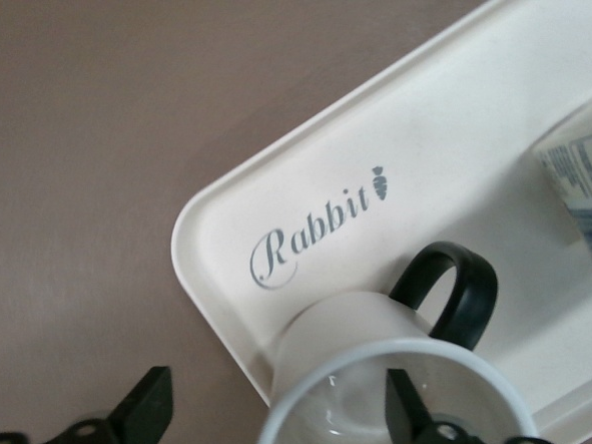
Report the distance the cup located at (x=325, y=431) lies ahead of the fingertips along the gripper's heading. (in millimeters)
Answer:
roughly 40 millimeters
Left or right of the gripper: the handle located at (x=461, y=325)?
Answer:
right
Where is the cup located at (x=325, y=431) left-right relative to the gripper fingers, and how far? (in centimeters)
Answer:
2.2 centimeters to the right
